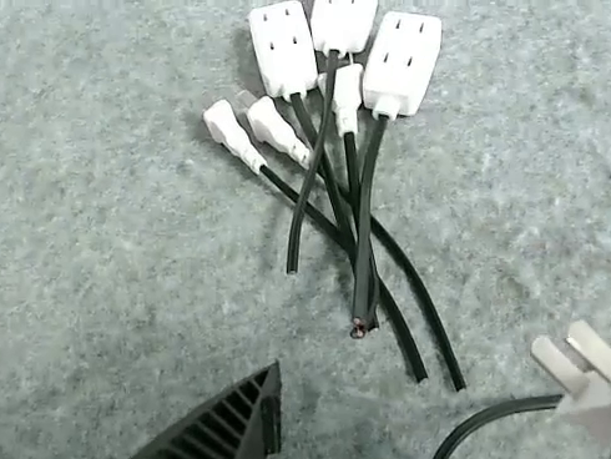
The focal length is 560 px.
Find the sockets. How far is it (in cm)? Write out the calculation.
Position in the image: (402, 61)
Endpoints: (369, 55), (430, 75)
Span in the image = √((430 − 369)² + (75 − 55)²) = 64 px
True span ≈ 3.1 cm
Distance from the camera = focal length × true span / span in the image = 560 × 3.1 / 64 = 27.1 cm
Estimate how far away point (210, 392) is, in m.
0.23
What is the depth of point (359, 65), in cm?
27.4
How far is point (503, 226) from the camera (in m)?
0.25
